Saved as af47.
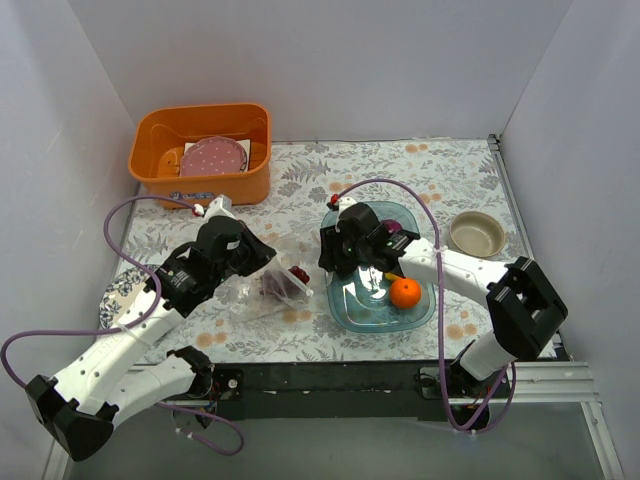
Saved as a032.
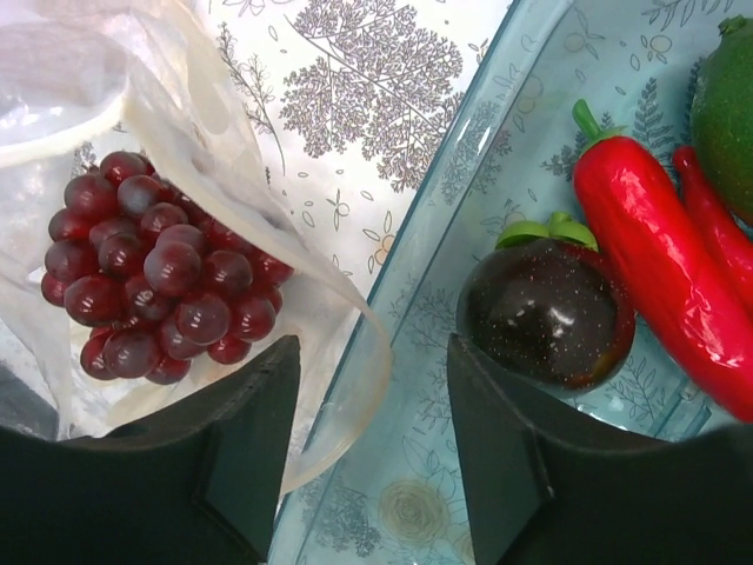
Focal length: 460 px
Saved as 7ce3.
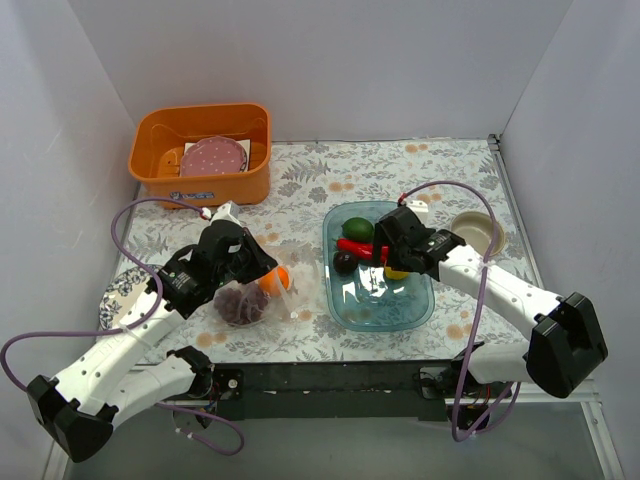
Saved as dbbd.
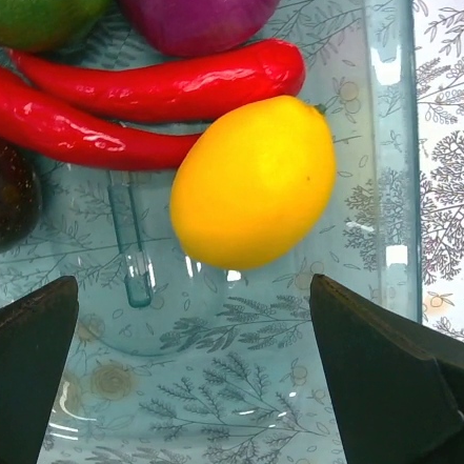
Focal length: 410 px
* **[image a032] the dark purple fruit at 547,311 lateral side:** right
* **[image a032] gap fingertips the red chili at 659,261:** 105 millimeters
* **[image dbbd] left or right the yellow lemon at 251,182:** right
